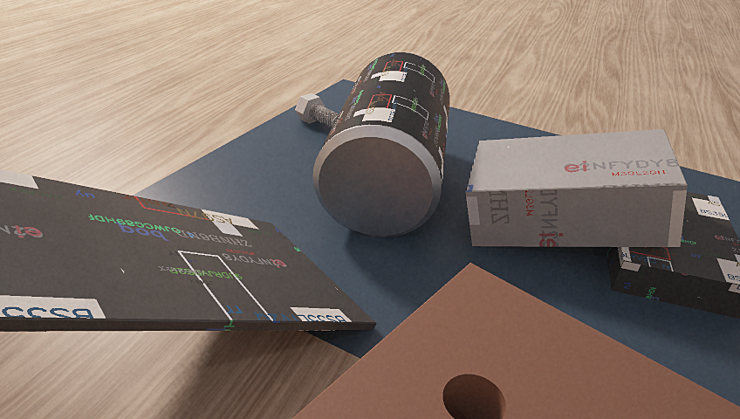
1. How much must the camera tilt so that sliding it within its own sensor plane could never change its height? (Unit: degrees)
56
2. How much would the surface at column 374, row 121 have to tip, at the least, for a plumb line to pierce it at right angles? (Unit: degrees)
7
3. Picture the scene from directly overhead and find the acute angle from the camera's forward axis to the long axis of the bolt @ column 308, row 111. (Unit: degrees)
46
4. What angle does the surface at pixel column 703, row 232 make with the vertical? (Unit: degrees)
90
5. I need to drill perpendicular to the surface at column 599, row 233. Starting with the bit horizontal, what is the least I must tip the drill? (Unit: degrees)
0
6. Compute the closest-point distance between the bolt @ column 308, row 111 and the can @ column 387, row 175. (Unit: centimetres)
1.4
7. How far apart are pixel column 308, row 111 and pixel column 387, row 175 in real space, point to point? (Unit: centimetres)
15.5
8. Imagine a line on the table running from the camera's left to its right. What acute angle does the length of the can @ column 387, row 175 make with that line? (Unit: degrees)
81
